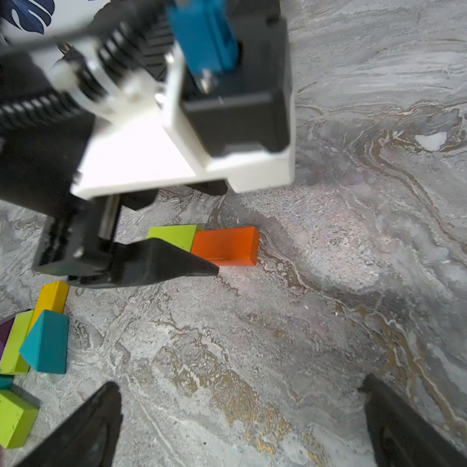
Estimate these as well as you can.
Is the gripper to the left of the green block at pixel <12, 363> in the image?

no

The gripper should point straight at the lime-green block at pixel <7, 417>. How far must it move in each in-plane direction? Reply in plain English.

Along its own axes, the gripper should go toward the lime-green block at pixel <7, 417> by 222 mm to the left and 164 mm down.

gap between jaw tips and the teal block at pixel <45, 345>? Reply in plain English.

The Euclidean distance from the gripper fingertips to the teal block at pixel <45, 345> is 261 mm.

What's the remaining forward stroke to the lime-green block at pixel <7, 417>? Reply in plain English.

The axial distance from the jaws to the lime-green block at pixel <7, 417> is 96 mm.

How far in the gripper's pointing direction does the green block at pixel <12, 363> lie beyond the fingertips? Reply in plain English.

Projected onto the approach axis, the distance from the fingertips to the green block at pixel <12, 363> comes to 139 mm.

Would the gripper have to move left or right to meet the yellow block at pixel <53, 294>? Reply in plain English.

The side of the gripper that the yellow block at pixel <53, 294> is on is the left.

I need the approach-axis distance from the fingertips to the yellow block at pixel <53, 294>. Reply in plain English.

The gripper's remaining advance to be level with the yellow block at pixel <53, 294> is 187 mm.

